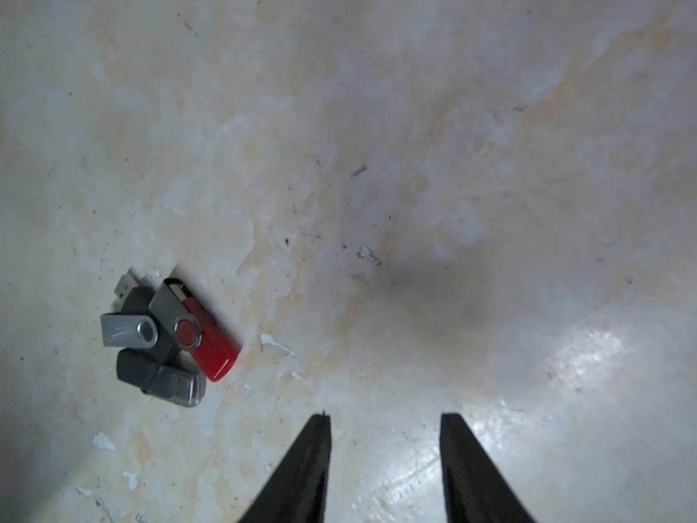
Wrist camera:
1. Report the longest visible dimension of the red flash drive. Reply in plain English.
It measures roughly 5.4 cm.
